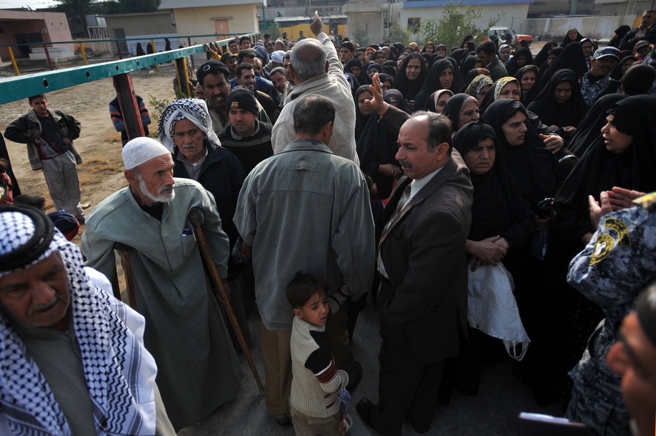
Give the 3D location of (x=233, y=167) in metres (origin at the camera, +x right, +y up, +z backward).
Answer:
(-0.82, 0.44, -3.14)

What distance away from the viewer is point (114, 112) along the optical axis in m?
5.87

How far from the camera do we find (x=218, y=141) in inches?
125

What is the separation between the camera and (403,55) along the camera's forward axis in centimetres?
991

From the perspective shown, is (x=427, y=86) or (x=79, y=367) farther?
(x=427, y=86)

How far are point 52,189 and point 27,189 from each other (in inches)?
103

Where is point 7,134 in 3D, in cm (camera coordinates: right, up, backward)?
(-460, 120, -519)

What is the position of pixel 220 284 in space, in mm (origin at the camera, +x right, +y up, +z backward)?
(-796, -489, -2670)

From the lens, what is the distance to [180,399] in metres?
2.58

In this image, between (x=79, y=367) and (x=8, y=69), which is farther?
(x=8, y=69)

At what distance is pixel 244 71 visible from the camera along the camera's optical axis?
17.6 feet

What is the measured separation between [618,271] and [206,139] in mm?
2869

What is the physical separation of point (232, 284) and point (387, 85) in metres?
4.74

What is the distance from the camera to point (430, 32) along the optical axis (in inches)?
650

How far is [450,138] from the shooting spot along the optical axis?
2.27m

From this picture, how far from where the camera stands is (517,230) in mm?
2551

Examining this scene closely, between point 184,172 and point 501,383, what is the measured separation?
316 cm

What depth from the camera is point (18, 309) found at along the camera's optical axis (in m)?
1.24

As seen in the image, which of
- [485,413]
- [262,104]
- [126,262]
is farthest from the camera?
[262,104]

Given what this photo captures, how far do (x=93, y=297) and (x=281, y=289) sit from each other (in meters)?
1.13

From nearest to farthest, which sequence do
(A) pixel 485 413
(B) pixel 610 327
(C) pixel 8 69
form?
(B) pixel 610 327, (A) pixel 485 413, (C) pixel 8 69

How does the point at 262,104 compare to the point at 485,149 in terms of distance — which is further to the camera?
the point at 262,104

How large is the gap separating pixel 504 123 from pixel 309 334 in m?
2.32
